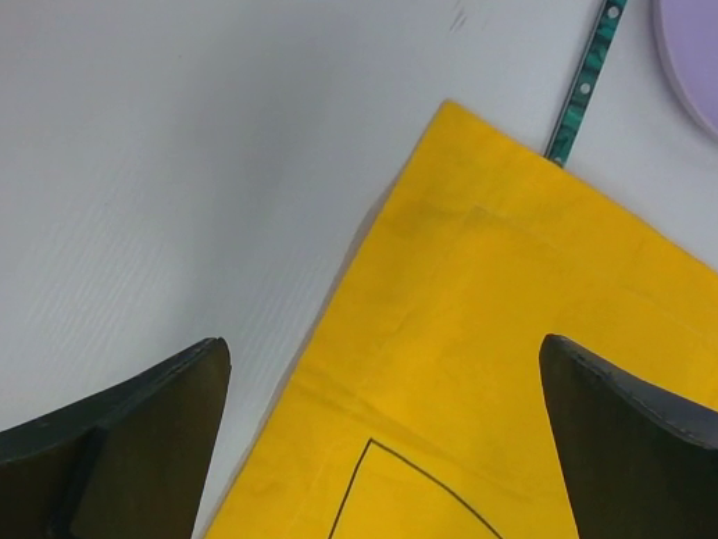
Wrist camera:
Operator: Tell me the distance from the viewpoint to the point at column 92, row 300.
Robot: approx. 294 millimetres
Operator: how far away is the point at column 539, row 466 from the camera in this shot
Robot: approx. 341 millimetres
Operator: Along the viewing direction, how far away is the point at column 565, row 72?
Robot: approx. 321 millimetres
